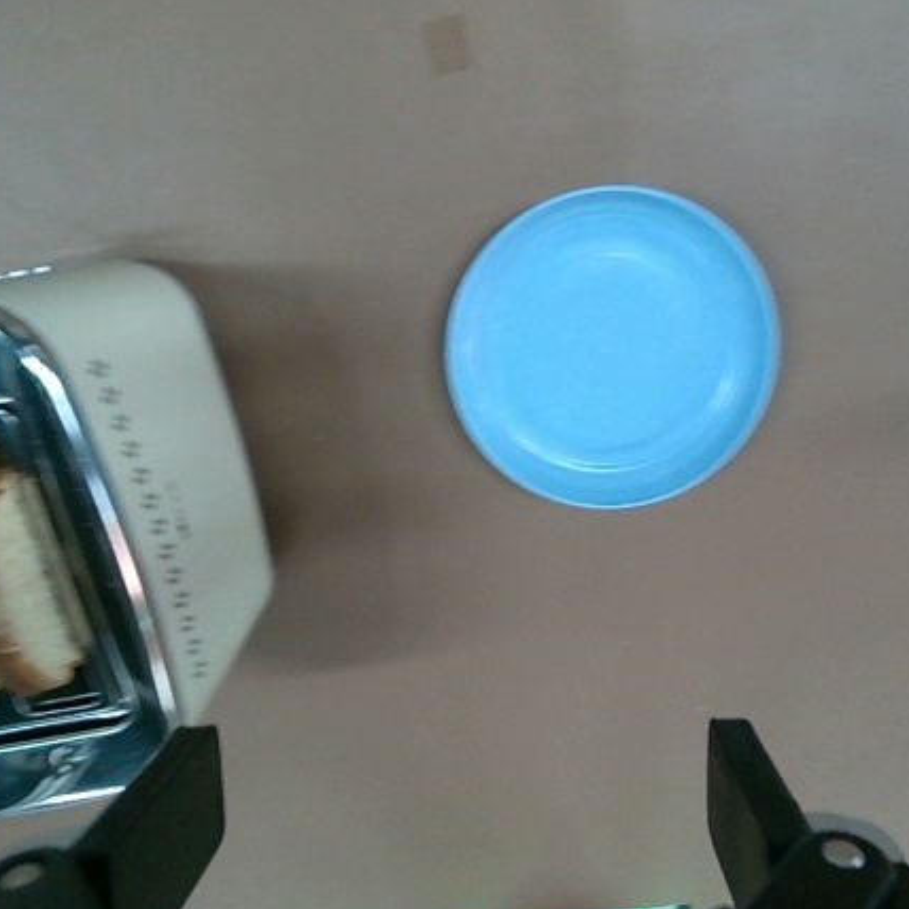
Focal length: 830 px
### If the image is revealed gradually from the bottom up, which of the slice located at (13, 595) or the toaster located at (75, 376) appears first?
the slice

### To close the horizontal gap between the slice located at (13, 595) and the gripper by moving only the slice located at (13, 595), should it be shifted left or right?
right

### Is the gripper's horizontal pixel coordinate smaller or larger than the slice located at (13, 595)'s, when x is measured from the right edge of the camera image?
smaller

